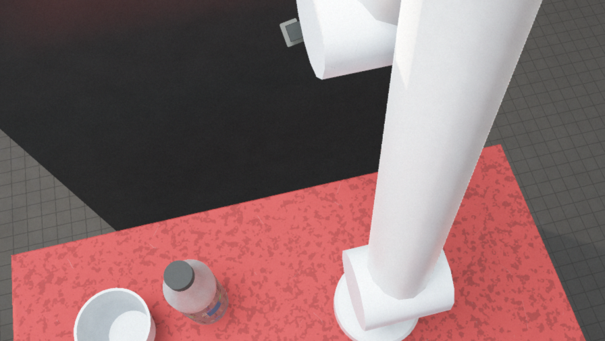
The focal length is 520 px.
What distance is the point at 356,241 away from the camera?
2.425 ft

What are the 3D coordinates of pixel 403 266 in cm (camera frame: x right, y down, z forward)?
(8.5, 8.1, 44.4)

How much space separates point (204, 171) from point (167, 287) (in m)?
0.57

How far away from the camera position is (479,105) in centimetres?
27.5

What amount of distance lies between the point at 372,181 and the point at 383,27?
48.4cm

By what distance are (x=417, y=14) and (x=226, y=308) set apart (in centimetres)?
54.4

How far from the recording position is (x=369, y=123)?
3.616 feet

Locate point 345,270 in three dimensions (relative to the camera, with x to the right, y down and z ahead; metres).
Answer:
(0.047, 0.109, 0.572)

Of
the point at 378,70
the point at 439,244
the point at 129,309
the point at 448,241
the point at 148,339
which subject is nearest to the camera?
the point at 439,244

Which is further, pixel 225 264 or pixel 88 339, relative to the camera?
pixel 225 264

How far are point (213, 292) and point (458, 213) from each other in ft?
1.22

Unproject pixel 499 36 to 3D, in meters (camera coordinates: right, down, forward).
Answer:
(0.089, -0.060, 0.236)

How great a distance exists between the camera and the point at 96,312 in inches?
25.65

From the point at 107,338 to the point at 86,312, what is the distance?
6.7cm

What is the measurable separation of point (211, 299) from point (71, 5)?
38.0 centimetres

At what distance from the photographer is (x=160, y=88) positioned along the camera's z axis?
2.664 ft

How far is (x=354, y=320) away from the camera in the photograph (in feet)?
2.17

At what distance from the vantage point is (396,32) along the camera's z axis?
307mm

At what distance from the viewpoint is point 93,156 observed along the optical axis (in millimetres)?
951

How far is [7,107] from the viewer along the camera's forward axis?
0.76m

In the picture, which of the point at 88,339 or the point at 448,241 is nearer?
the point at 88,339

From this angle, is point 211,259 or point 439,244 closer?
point 439,244

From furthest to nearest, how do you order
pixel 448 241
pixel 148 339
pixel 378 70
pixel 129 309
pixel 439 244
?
1. pixel 378 70
2. pixel 448 241
3. pixel 129 309
4. pixel 148 339
5. pixel 439 244
